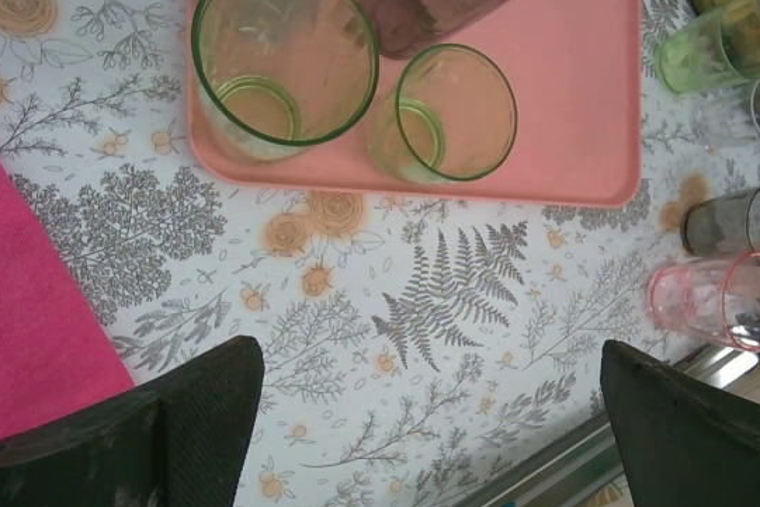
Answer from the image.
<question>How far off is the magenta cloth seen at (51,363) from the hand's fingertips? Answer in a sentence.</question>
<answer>Distance from the claw tips to the magenta cloth seen at (51,363) is estimated at 270 mm.</answer>
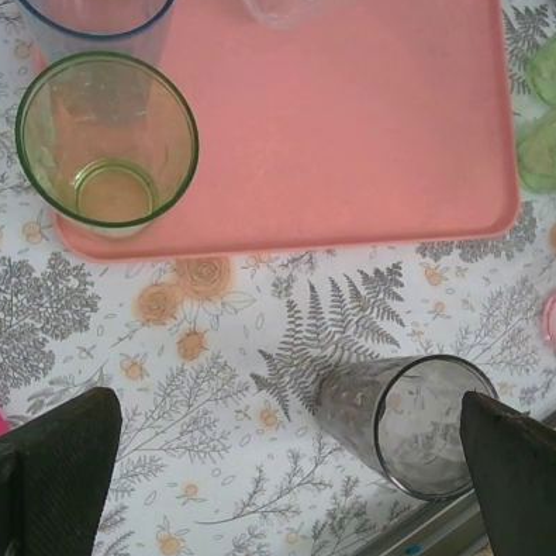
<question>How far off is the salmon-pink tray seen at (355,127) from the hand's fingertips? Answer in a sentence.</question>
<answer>Distance from the claw tips to the salmon-pink tray seen at (355,127) is estimated at 353 mm.</answer>
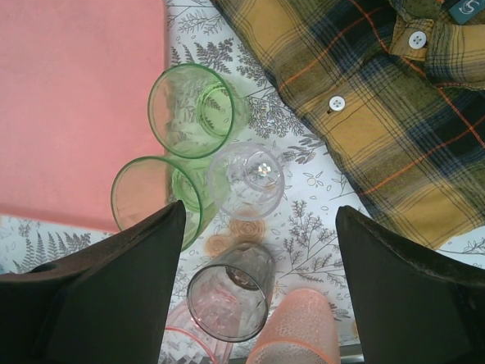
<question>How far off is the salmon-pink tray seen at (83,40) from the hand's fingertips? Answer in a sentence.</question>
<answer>Distance from the claw tips to the salmon-pink tray seen at (83,40) is estimated at 316 mm.</answer>
